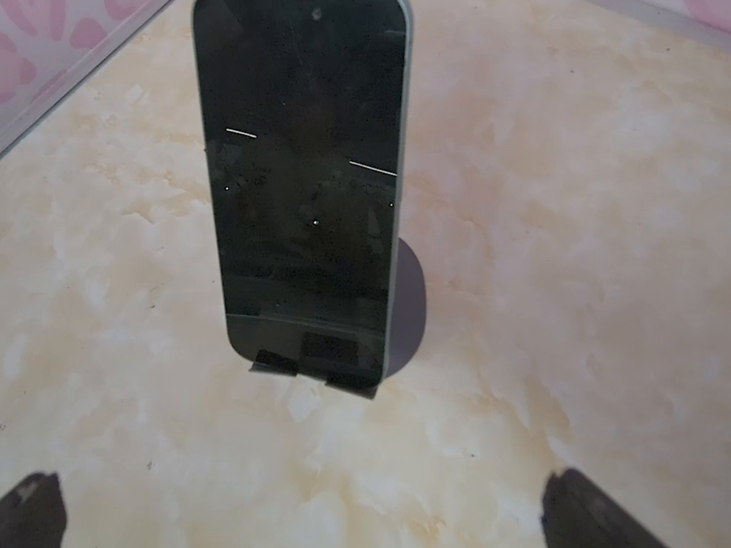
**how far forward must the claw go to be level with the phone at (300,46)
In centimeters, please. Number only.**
9.6

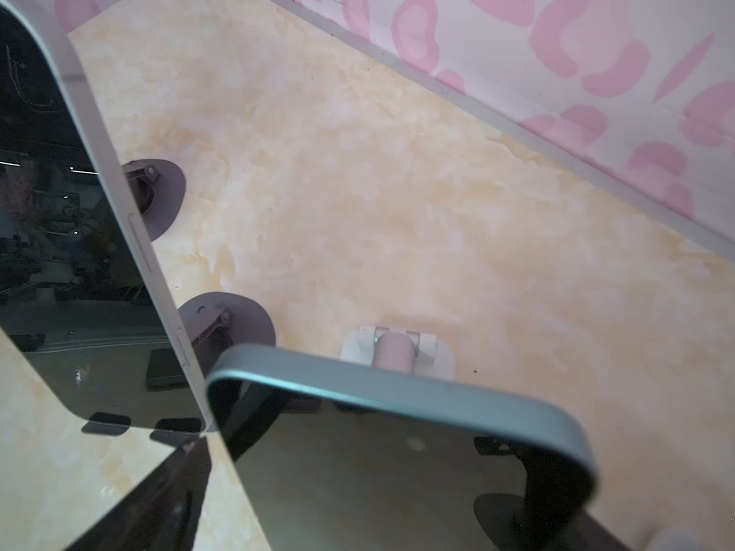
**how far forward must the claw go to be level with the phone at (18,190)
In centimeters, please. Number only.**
2.0

